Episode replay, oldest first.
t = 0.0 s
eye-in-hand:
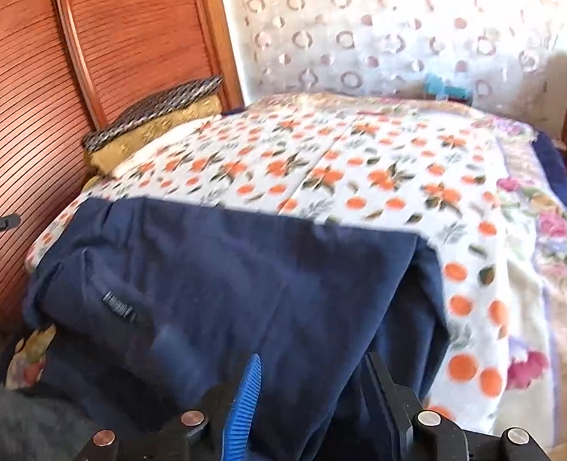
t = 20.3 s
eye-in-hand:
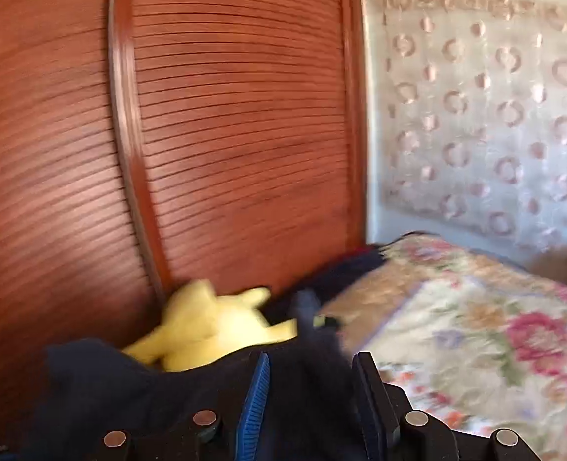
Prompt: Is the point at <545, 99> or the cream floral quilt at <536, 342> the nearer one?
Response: cream floral quilt at <536, 342>

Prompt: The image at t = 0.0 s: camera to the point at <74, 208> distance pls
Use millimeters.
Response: 497

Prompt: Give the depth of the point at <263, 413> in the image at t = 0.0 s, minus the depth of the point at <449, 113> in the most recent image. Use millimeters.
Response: -1281

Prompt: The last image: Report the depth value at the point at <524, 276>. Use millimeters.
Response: 838

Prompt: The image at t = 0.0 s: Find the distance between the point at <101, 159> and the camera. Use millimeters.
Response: 496

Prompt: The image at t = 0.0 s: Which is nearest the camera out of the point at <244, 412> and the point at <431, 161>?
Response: point at <244, 412>

